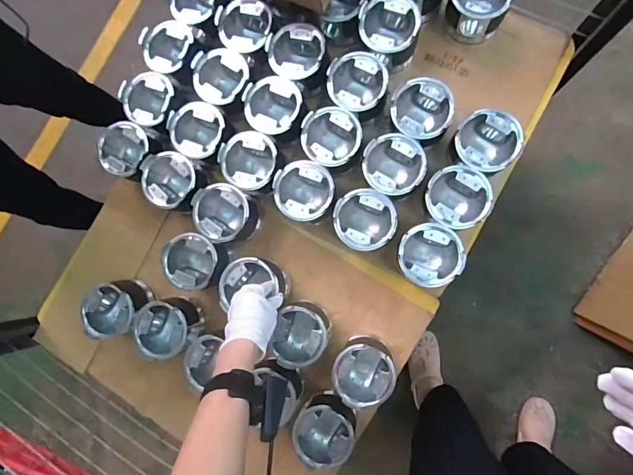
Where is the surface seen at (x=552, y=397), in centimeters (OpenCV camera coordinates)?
(72.1, 48.9, 121.9)

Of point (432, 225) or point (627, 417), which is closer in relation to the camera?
point (627, 417)

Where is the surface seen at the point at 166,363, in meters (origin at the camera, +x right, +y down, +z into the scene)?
(-0.311, 0.262, 0.828)

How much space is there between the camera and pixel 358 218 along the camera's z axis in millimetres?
697

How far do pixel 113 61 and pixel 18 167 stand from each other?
806 mm

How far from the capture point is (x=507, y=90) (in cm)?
75.4

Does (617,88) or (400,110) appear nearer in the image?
(400,110)

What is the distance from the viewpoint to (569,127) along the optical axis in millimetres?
1136

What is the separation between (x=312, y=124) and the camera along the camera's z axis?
68.6 cm

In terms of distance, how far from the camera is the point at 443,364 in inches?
48.14

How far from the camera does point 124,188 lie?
2.676 ft

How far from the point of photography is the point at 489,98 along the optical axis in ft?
2.522

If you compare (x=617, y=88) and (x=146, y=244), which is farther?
(x=617, y=88)

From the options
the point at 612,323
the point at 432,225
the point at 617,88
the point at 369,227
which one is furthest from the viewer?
the point at 617,88

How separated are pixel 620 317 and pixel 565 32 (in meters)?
0.791

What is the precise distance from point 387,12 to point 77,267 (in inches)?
30.56

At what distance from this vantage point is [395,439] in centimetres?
130.4

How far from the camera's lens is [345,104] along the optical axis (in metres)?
0.655

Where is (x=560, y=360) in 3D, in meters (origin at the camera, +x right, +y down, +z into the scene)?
(0.732, 0.370, 1.199)

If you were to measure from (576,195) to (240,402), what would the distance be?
116.1cm

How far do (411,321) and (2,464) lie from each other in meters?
1.494

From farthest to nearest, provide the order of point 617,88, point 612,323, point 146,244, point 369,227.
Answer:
point 617,88, point 612,323, point 146,244, point 369,227

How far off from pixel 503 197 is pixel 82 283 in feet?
3.693
